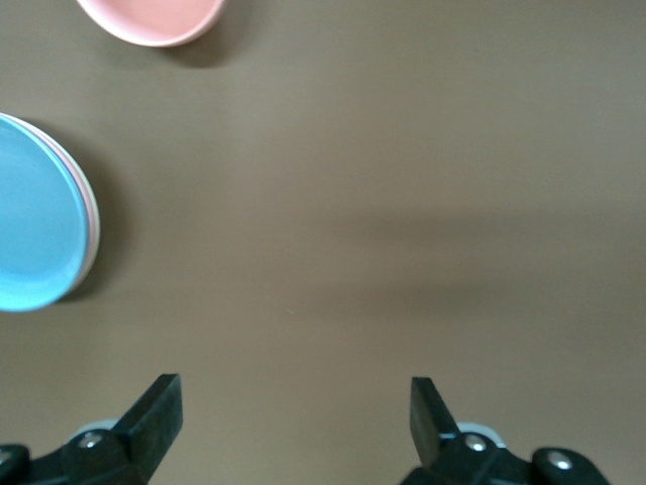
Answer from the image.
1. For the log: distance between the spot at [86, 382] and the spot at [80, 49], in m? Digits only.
0.366
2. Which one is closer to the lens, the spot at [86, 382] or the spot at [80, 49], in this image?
spot at [80, 49]
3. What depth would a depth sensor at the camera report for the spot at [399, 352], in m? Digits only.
0.448
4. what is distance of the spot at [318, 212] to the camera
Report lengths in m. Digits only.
0.409
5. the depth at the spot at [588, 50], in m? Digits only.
0.373
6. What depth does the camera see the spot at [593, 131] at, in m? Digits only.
0.391
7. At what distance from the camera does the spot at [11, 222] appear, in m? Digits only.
0.387
